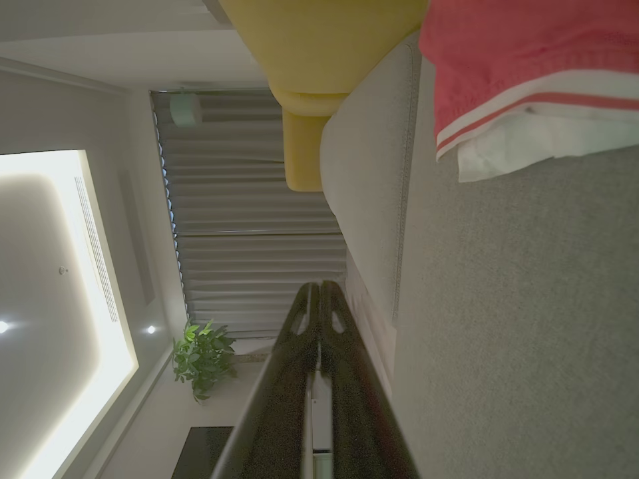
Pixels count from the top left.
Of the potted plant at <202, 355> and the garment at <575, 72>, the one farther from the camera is the potted plant.
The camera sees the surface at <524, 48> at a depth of 0.13 metres.
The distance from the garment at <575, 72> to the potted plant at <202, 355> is 3.68 metres.
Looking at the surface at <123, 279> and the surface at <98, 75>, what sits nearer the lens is the surface at <98, 75>.
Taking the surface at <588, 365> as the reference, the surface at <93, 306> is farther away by 2.89 metres.
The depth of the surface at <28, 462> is 2.19 metres.
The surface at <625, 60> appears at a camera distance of 0.10 metres.
